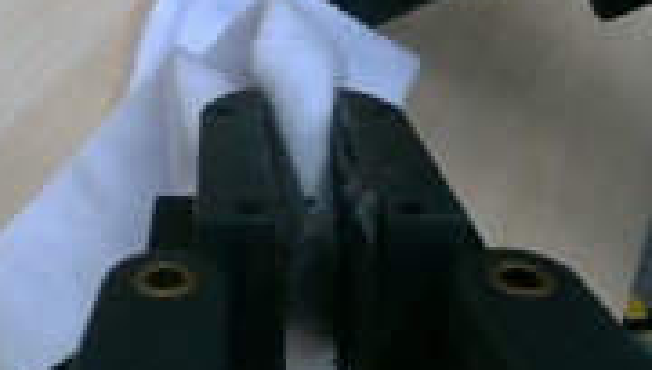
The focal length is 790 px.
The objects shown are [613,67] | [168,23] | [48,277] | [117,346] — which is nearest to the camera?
[117,346]

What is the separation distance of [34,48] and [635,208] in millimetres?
234

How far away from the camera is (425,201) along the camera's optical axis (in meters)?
0.08

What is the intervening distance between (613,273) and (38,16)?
0.715ft

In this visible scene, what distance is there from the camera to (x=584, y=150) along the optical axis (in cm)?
31.3

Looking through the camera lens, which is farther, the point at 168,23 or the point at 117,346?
the point at 168,23

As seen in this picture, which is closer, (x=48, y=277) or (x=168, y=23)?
(x=48, y=277)

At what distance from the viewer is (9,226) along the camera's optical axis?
17.7 cm

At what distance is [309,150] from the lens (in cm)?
10.1

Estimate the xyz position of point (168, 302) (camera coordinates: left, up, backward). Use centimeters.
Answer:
(1.3, -1.0, -6.5)

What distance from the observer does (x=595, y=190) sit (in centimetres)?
30.8

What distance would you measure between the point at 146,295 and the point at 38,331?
12.1cm

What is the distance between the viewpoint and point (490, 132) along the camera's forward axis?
284mm

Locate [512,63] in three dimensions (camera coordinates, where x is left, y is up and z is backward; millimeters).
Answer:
(-69, 46, -303)

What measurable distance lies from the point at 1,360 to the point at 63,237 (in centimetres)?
3.1

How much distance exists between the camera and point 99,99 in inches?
7.90

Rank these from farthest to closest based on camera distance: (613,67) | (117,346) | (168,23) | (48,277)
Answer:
(613,67) > (168,23) > (48,277) > (117,346)

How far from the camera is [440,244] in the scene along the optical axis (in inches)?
2.93

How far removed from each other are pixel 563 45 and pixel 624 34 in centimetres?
4.7

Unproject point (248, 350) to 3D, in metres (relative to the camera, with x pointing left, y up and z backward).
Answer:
(0.008, -0.016, -0.078)

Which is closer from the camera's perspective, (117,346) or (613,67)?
(117,346)

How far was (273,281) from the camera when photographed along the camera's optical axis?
77mm

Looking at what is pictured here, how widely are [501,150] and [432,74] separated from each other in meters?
0.04
